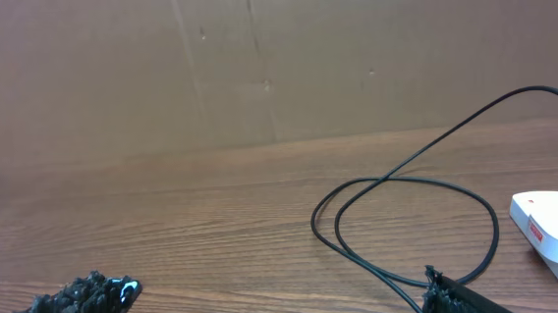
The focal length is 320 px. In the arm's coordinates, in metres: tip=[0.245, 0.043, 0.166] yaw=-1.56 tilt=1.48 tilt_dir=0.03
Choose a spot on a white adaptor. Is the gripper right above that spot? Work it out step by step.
White adaptor: pixel (550, 214)
Spot straight below the gripper: below the picture
Offset right in the picture ≈ 0.215 m
Offset up in the picture ≈ 0.155 m
Picture right, in the arm's axes = (cos(yaw), sin(yaw)) = (cos(-1.56), sin(-1.56)) = (0.011, -1.000)
Picture up, in the arm's axes = (-sin(yaw), cos(yaw)) = (1.000, 0.011)
Move = offset right * picture right + offset up * picture up = 0.215 * (0.011, -1.000) + 0.155 * (1.000, 0.011) = (0.157, -0.213) m
Goal = tip + move = (0.245, 0.043) + (0.157, -0.213) = (0.402, -0.170) m
Length of the move = sqrt(0.157^2 + (-0.213)^2) = 0.265 m
Lined up (within 0.02 m)? 0.265 >= 0.02, so no
